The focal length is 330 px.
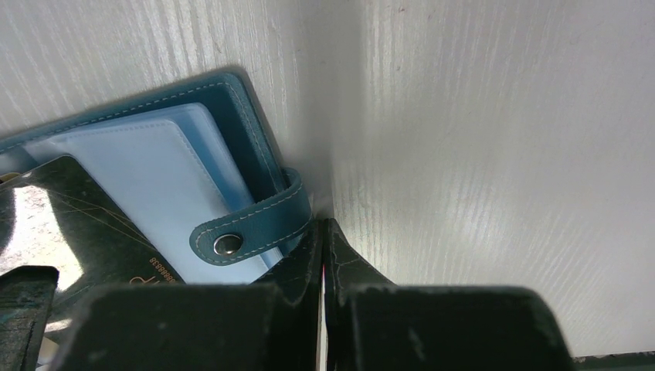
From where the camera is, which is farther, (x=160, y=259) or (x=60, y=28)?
(x=160, y=259)

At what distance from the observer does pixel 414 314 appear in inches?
1.27

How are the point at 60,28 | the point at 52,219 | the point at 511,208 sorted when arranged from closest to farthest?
the point at 60,28 < the point at 52,219 < the point at 511,208

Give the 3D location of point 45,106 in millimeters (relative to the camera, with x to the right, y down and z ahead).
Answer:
(-95, -27, 112)

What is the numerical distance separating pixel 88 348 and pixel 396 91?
0.108m

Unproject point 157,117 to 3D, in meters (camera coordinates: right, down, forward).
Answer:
(-0.054, -0.022, 0.107)

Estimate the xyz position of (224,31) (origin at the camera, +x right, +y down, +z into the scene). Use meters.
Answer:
(-0.031, -0.047, 0.101)

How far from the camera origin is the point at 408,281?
17.8 cm

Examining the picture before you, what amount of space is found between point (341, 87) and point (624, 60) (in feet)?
0.318

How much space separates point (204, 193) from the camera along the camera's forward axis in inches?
4.79

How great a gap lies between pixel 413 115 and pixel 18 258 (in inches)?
6.29

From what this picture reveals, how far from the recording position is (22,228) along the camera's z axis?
12.2cm

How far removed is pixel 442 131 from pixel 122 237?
0.132m

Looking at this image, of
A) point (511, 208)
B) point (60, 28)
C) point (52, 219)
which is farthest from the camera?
point (511, 208)

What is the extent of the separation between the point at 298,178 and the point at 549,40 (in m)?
0.096

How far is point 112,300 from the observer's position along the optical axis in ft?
0.110

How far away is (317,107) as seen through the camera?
0.118 m

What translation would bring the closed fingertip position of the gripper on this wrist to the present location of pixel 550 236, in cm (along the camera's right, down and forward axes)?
(11.2, 0.8, 1.4)

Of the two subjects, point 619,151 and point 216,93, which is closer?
point 216,93

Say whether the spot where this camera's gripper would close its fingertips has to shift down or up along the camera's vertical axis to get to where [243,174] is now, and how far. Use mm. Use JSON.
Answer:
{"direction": "up", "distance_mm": 21}

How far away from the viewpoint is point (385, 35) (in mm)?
105

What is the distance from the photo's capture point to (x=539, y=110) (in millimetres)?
123

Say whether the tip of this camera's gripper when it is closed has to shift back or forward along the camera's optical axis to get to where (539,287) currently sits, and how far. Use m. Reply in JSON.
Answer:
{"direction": "forward", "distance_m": 0.039}

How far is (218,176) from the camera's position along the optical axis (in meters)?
0.118

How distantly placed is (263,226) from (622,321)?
0.246m

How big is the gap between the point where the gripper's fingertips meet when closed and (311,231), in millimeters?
27

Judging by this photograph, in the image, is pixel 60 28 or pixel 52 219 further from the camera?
pixel 52 219
